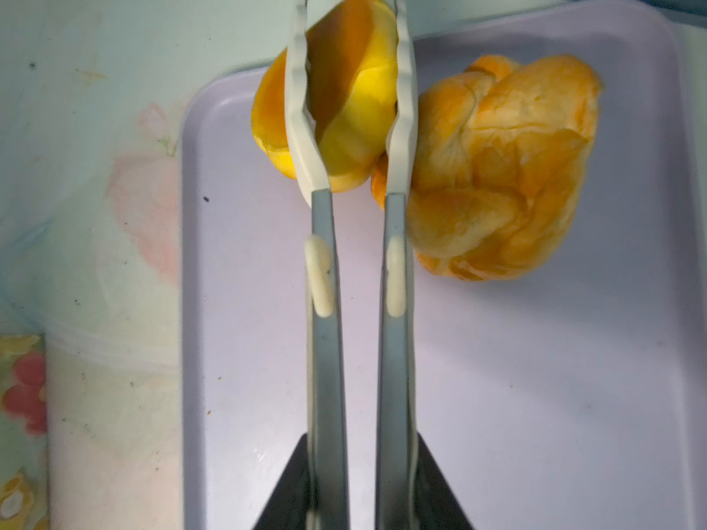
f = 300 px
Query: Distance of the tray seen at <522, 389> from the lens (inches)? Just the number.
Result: 6.0
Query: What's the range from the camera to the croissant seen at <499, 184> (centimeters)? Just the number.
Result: 11.8
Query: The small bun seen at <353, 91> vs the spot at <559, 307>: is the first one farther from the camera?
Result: no
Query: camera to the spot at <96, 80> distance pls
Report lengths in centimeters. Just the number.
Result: 22.1
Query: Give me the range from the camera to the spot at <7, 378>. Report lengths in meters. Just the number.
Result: 0.199
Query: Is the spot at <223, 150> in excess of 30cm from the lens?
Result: no
